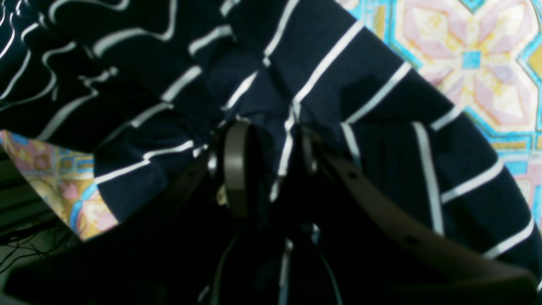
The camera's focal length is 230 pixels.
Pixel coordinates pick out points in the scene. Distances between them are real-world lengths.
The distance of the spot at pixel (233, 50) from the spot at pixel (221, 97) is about 2.3 cm.
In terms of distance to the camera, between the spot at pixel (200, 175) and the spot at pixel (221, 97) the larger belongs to the spot at pixel (221, 97).
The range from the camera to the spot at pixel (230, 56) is 11.3 cm.
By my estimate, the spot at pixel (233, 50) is 11.2 cm from the camera.
